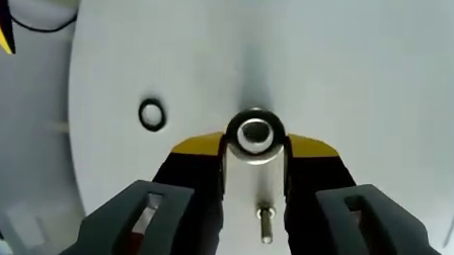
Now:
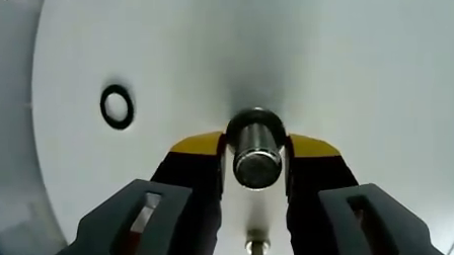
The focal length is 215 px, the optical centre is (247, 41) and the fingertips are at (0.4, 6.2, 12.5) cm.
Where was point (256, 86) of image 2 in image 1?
[257, 92]
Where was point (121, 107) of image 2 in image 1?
[156, 115]
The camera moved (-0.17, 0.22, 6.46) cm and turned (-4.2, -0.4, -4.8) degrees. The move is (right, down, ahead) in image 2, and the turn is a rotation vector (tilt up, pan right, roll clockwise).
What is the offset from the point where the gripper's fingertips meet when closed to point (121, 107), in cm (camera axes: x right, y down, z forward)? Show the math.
Same point in image 1: (156, 115)
Lens distortion: too large to triangulate
Depth by eye ≈ 13.7 cm
Right of the camera ≈ -9.5 cm
Down from the camera ≈ 5.0 cm
Offset = (right, down, depth) - fingertips = (-9.5, 5.0, 13.7) - (0.4, 6.2, 12.5) = (-9.9, -1.2, 1.2) cm
If I closed now, would that point be between the fingertips? no
